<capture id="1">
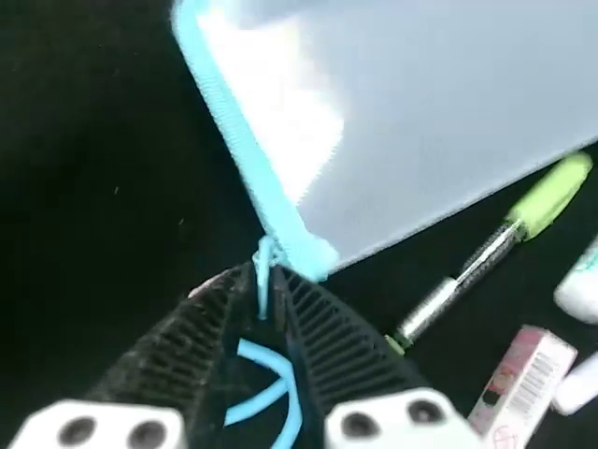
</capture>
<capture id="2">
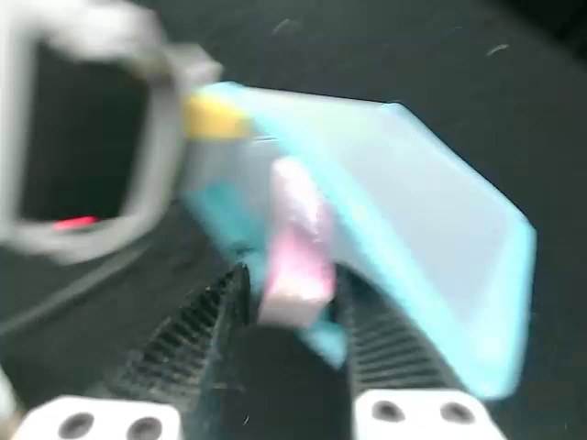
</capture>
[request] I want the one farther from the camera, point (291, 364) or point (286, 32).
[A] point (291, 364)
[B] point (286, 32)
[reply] B
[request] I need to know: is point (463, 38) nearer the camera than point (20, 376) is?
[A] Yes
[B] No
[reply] B
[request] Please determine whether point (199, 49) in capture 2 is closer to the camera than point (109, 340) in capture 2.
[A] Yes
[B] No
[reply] B
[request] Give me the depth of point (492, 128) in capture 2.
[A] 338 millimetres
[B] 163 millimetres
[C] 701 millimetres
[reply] A
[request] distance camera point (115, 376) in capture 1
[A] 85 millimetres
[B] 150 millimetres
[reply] A
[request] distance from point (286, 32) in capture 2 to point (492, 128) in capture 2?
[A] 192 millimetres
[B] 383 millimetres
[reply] A
